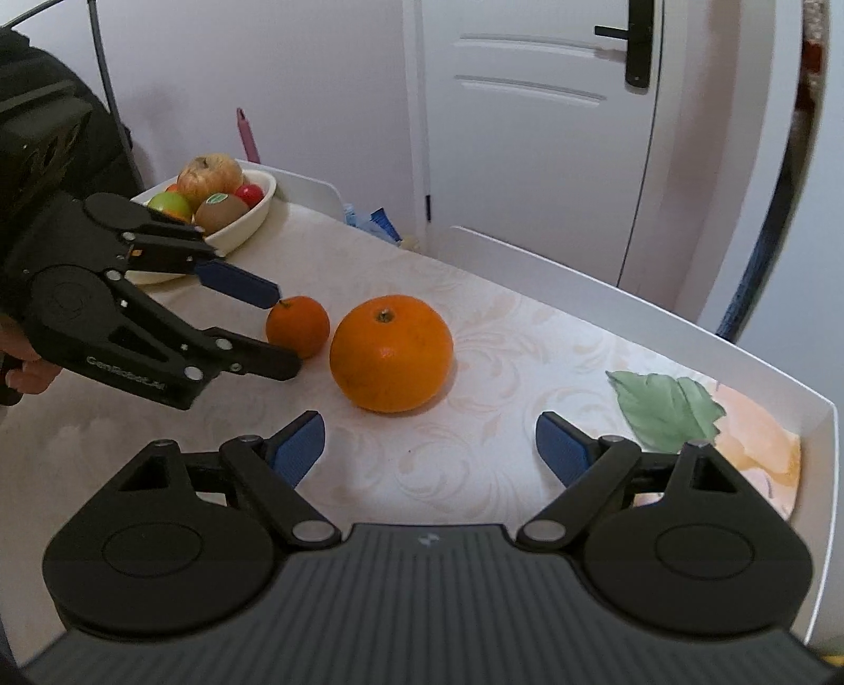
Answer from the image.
- In the photo, is the kiwi right or left of the large orange seen at (391, 355)?
- left
- For the white oval fruit bowl seen at (238, 232) to end up at the large orange seen at (391, 355), does it shift right or left?
- right
- is a 0.9 inches opening between the fingers too small for the large orange seen at (391, 355)?
- yes
- In comparison to the large orange seen at (391, 355), how is the kiwi placed relative to the camera: closer or farther?
- farther
- The white oval fruit bowl seen at (238, 232) is where the large orange seen at (391, 355) needs to go. Does it have to move closer to the camera or farther from the camera?
- farther
